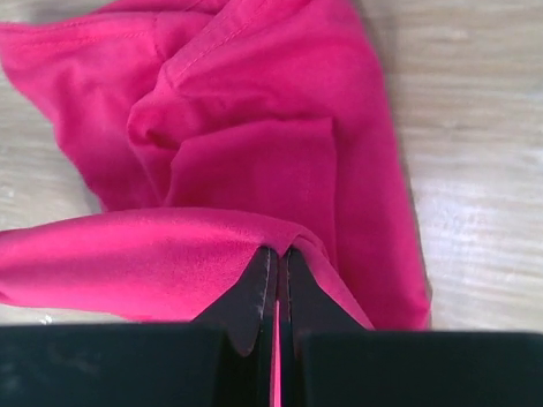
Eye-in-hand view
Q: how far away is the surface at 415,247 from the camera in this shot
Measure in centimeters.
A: 20.8 cm
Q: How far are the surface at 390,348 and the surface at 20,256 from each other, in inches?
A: 8.8 in
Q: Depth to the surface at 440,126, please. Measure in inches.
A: 7.4 in
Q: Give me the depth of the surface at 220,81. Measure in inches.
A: 7.9 in
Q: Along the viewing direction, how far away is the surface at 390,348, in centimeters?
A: 3.3 cm
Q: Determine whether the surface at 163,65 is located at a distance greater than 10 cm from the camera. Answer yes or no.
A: Yes
